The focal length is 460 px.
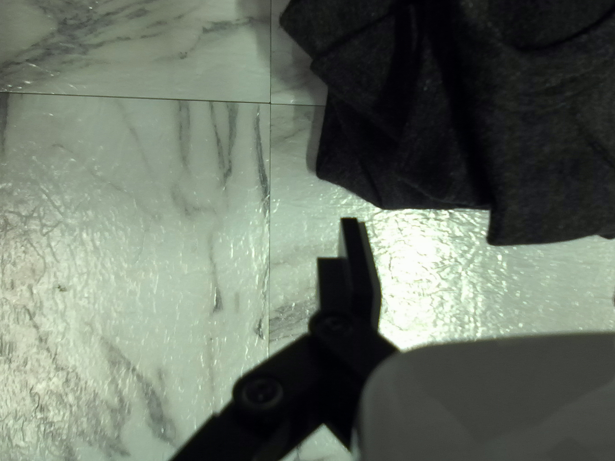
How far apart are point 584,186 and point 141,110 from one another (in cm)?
21.2

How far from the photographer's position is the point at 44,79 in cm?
22.1

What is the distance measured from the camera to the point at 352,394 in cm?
10.4

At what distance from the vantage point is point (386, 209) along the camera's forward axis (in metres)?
0.25

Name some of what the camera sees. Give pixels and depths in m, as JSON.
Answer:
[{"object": "sweatshirt", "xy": [478, 111], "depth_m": 0.187}]

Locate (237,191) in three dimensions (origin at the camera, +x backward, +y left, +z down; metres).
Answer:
(-0.250, 0.037, -0.021)

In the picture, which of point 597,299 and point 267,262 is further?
point 597,299

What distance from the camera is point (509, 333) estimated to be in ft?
1.00

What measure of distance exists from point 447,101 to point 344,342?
0.424 feet

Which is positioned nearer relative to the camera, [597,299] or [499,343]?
[499,343]

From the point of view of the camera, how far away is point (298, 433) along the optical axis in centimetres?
10.2

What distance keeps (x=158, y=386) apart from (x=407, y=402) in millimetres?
219

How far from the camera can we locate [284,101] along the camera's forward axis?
0.25m

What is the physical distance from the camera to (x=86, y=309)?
0.24m

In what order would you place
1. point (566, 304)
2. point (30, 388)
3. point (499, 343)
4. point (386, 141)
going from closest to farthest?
1. point (499, 343)
2. point (386, 141)
3. point (30, 388)
4. point (566, 304)

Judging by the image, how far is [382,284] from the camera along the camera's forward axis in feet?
0.91

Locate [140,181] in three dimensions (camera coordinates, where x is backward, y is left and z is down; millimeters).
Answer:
(-238, 86, -25)

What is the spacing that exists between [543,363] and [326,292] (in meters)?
0.06
